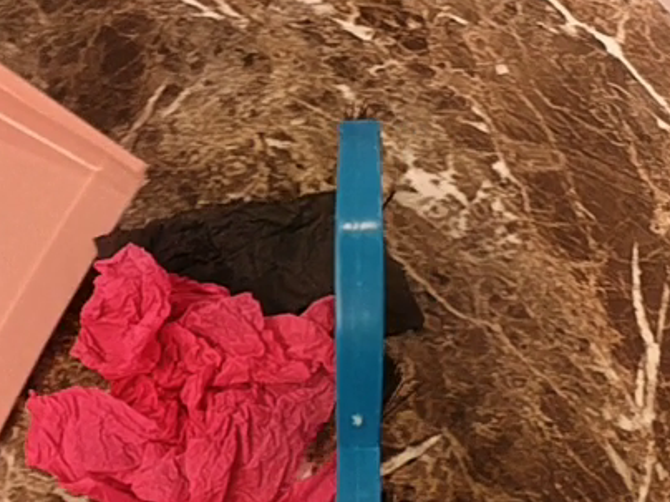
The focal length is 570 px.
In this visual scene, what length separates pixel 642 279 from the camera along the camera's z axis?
215 mm

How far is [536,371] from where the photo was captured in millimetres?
191

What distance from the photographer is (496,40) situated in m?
0.27

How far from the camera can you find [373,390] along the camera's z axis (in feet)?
0.30

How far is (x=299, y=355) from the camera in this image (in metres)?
0.16

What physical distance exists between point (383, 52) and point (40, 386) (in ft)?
0.65

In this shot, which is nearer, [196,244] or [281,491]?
[281,491]

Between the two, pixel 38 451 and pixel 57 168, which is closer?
pixel 38 451

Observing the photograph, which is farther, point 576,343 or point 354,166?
point 576,343

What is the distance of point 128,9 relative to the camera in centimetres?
24.2

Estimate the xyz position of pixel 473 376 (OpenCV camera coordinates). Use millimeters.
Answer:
(47, 43, 187)

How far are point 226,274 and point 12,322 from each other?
73 millimetres

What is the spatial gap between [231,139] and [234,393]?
0.10m

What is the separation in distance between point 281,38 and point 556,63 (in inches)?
5.49

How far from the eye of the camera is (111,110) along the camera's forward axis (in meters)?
0.21

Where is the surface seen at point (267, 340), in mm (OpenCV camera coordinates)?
(-19, 25, 160)

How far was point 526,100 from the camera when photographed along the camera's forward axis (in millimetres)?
249
